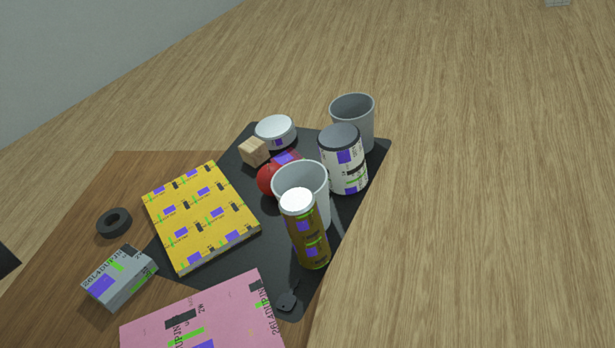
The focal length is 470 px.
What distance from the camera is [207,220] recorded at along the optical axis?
82.7cm

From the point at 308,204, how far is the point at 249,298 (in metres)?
0.17

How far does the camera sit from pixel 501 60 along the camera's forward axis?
8.017ft

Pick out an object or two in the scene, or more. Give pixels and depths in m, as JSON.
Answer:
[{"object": "key", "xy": [288, 299], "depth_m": 0.685}, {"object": "cup", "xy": [355, 109], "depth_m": 0.896}, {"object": "can", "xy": [343, 158], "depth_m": 0.757}]

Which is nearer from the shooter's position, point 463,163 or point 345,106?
point 345,106

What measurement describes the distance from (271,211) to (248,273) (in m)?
0.14

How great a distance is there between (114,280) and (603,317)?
1.37 meters

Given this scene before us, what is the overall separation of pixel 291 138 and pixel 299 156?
0.05 meters

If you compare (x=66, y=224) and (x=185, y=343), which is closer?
(x=185, y=343)

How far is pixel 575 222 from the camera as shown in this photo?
1.64 m

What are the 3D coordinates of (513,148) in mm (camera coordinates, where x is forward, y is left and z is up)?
(1958, -865, 105)

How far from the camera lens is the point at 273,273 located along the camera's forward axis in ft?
2.39

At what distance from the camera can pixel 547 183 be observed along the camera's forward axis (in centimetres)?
178.8

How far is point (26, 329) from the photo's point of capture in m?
0.75

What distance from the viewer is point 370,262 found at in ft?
5.55

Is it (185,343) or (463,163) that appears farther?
(463,163)

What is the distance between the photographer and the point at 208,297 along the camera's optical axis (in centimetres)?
70.5

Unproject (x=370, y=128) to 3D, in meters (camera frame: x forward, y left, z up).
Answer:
(0.854, -0.116, 0.083)
